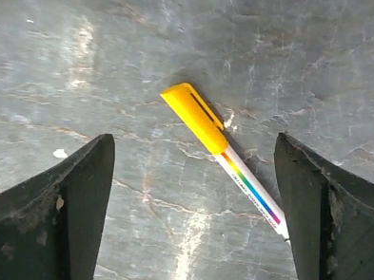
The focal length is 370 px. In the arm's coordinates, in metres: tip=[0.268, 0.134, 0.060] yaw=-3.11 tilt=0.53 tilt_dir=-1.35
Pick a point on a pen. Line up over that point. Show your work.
Pen: at (225, 150)
Spot straight below the gripper: (203, 102)
Error right in the picture ≈ 0.011 m
Error up in the picture ≈ -0.024 m
Picture right, in the arm's axes = (cos(yaw), sin(yaw)) = (cos(-3.11), sin(-3.11)) = (-1.000, -0.032)
Picture up, in the arm's axes = (-sin(yaw), cos(yaw)) = (0.032, -1.000)
Move = error right × picture right + error up × picture up = 0.011 × (-1.000, -0.032) + (-0.024) × (0.032, -1.000) = (-0.012, 0.024) m
Goal = tip + move = (0.268, 0.134) + (-0.012, 0.024) = (0.256, 0.158) m
Distance to move = √((-0.012)² + 0.024²) = 0.027 m
Lined up already (within 0.02 m)? 0.027 ≥ 0.02, so no
